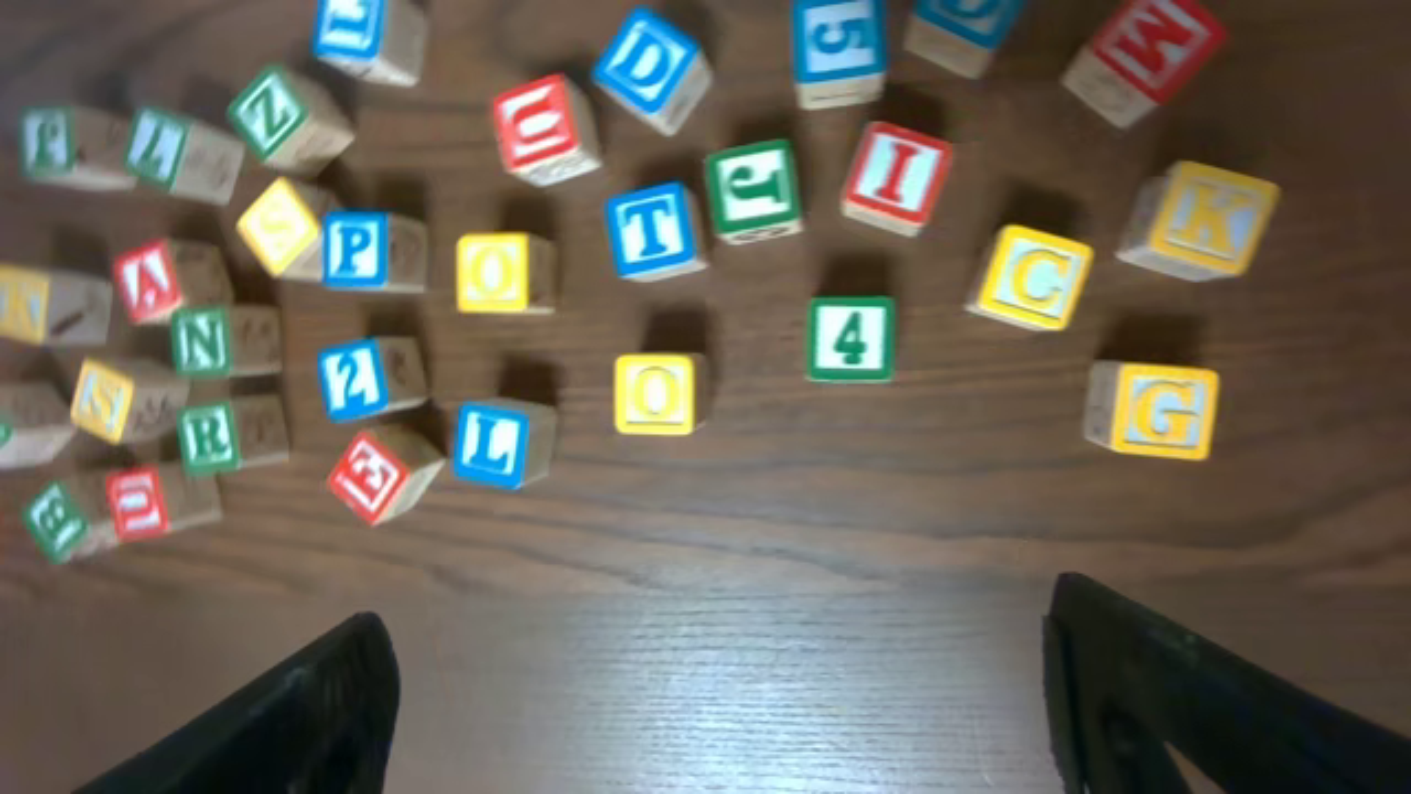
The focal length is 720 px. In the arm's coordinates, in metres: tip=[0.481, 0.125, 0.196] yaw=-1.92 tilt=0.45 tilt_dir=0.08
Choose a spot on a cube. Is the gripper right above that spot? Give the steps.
Cube: pixel (849, 320)
Where the gripper would land: (799, 470)
Offset right in the picture ≈ 0.019 m
Offset up in the picture ≈ 0.058 m
Picture right, in the arm's axes = (cos(yaw), sin(yaw)) = (cos(-1.92), sin(-1.92)) = (-0.342, -0.940)
Picture up, in the arm's axes = (-sin(yaw), cos(yaw)) = (0.940, -0.342)
Move = offset right × picture right + offset up × picture up = 0.019 × (-0.342, -0.940) + 0.058 × (0.940, -0.342) = (0.048, -0.038) m
Goal = tip + move = (0.481, 0.125) + (0.048, -0.038) = (0.529, 0.087) m
Length of the move = √(0.048² + (-0.038)²) = 0.061 m
Lined up (within 0.02 m)? 0.061 ≥ 0.02, so no
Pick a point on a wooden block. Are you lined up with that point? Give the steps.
Wooden block: pixel (71, 135)
Where the gripper would land: (799, 470)
Offset right in the picture ≈ -0.322 m
Offset up in the picture ≈ 0.146 m
Picture right, in the arm's axes = (cos(yaw), sin(yaw)) = (cos(-1.92), sin(-1.92)) = (-0.342, -0.940)
Picture up, in the arm's axes = (-sin(yaw), cos(yaw)) = (0.940, -0.342)
Move = offset right × picture right + offset up × picture up = -0.322 × (-0.342, -0.940) + 0.146 × (0.940, -0.342) = (0.247, 0.253) m
Goal = tip + move = (0.481, 0.125) + (0.247, 0.253) = (0.728, 0.378) m
Length of the move = √(0.247² + 0.253²) = 0.354 m
Lined up (within 0.02 m)? 0.354 ≥ 0.02, so no
